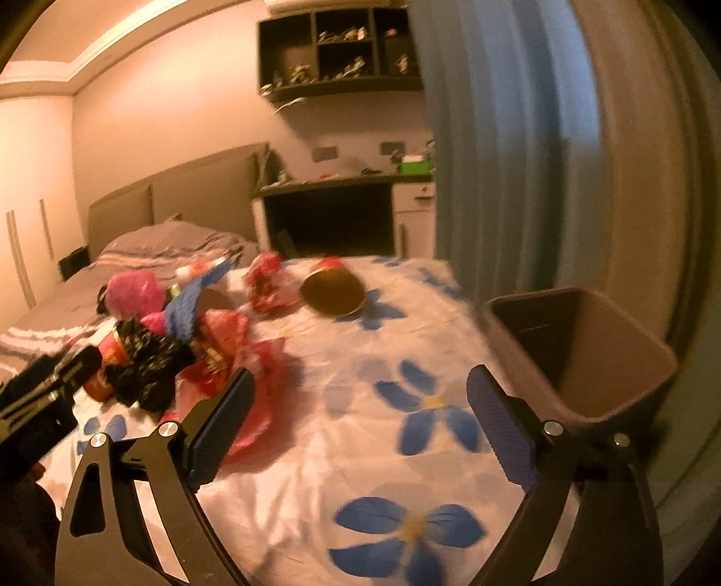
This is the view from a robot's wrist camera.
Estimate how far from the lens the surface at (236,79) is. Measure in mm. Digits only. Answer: 1411
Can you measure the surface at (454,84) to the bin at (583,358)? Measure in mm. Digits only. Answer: 998
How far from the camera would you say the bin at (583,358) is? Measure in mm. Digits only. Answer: 350
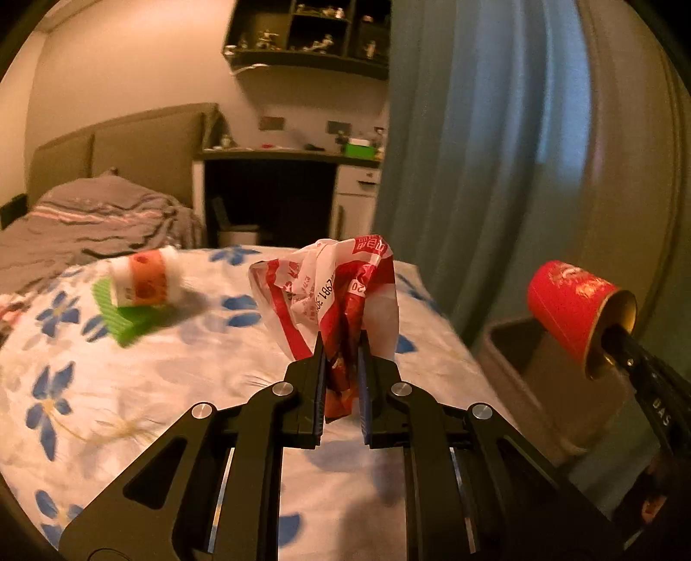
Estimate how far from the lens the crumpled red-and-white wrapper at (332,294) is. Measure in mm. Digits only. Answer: 101
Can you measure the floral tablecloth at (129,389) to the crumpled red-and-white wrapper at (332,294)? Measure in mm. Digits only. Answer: 209
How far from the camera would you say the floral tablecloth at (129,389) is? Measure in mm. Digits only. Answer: 155
